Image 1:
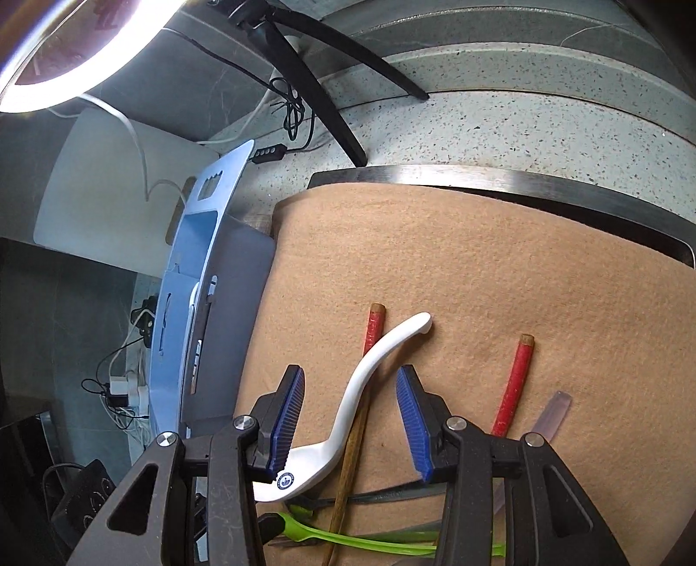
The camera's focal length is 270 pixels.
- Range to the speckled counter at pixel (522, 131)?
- I'd estimate 143 mm.
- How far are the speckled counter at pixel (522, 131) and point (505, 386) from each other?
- approx 185 mm
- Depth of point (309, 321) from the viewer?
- Point (309, 321) sits about 172 mm away.
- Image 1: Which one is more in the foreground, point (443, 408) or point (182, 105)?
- Point (443, 408), by the look of it.
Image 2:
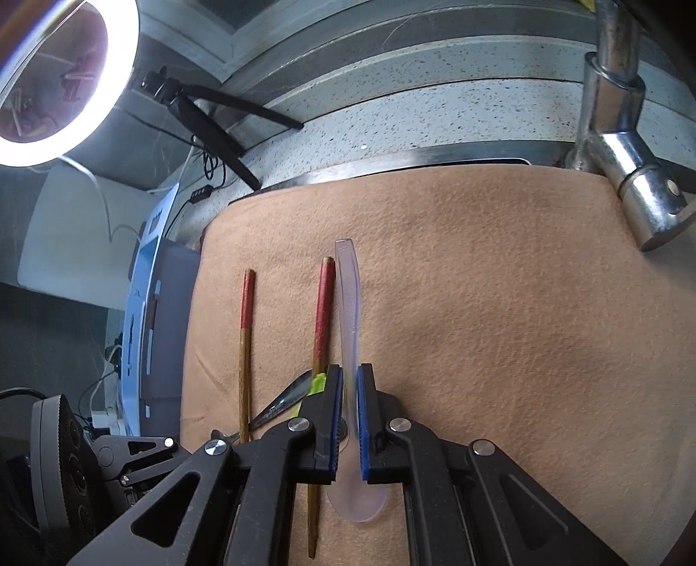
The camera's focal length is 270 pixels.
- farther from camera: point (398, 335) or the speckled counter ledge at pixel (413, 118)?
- It's the speckled counter ledge at pixel (413, 118).
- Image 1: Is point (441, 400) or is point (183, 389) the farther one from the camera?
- Point (183, 389).
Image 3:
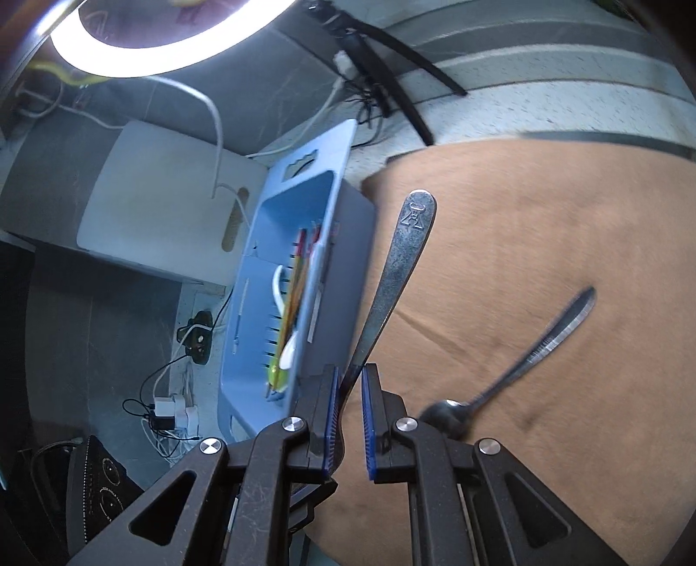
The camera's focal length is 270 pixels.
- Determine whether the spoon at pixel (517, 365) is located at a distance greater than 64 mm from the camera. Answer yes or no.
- yes
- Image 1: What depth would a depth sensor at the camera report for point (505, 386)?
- Its depth is about 103 mm.
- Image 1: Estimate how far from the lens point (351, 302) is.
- 156 mm from the camera.
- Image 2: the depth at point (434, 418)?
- 117 mm or so.
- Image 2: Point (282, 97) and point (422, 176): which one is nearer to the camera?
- Going with point (422, 176).
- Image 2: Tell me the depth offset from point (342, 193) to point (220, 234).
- The gap is 73 mm.
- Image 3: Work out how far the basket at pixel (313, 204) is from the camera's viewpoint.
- That's 307 mm.
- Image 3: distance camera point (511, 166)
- 158 mm, roughly.
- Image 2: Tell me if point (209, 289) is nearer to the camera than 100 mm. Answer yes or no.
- no
